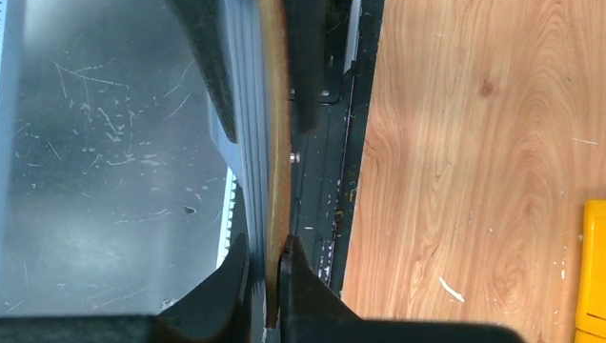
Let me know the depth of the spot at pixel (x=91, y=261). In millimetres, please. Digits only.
493
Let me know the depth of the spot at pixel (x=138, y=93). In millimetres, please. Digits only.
493
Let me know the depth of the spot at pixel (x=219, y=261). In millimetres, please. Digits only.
464
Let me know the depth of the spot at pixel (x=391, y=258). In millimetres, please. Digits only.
433
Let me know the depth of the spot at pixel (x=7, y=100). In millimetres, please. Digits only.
528
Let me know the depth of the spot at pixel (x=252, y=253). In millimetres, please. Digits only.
115
